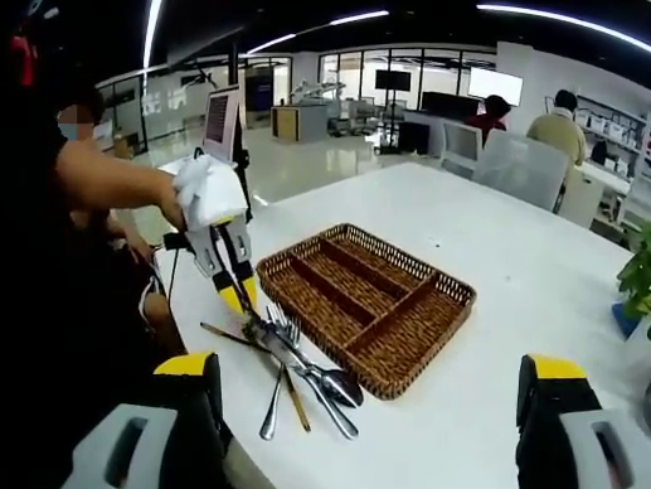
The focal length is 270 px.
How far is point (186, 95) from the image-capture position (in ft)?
17.079

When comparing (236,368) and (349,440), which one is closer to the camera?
(349,440)

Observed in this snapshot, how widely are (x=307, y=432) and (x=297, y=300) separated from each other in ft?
0.830

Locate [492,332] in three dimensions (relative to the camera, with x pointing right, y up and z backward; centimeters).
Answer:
(29.5, -16.2, -38.9)

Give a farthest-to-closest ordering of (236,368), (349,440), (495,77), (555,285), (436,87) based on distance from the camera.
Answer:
(436,87), (495,77), (555,285), (236,368), (349,440)

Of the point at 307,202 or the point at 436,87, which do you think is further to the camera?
the point at 436,87

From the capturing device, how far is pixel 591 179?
1.489 m

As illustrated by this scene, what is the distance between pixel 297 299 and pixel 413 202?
554 millimetres

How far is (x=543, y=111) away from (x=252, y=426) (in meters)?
5.834

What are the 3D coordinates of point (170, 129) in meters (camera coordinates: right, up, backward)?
(-3.909, 2.718, -5.249)

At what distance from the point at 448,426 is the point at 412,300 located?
0.757ft

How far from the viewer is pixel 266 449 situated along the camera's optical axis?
26.4cm

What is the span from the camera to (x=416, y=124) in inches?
161.80

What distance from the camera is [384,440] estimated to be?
268 mm

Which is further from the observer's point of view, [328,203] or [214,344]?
[328,203]

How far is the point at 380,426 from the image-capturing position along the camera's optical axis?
0.937 ft

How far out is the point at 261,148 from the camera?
499.5cm

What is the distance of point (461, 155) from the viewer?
6.724 feet

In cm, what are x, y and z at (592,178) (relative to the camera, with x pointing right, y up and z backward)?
(247.9, 63.3, -147.7)

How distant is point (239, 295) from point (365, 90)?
668.5cm

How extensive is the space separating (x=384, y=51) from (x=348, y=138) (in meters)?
2.516

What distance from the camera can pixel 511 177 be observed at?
955 mm

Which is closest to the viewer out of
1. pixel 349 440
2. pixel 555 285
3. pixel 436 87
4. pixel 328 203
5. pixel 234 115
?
pixel 349 440
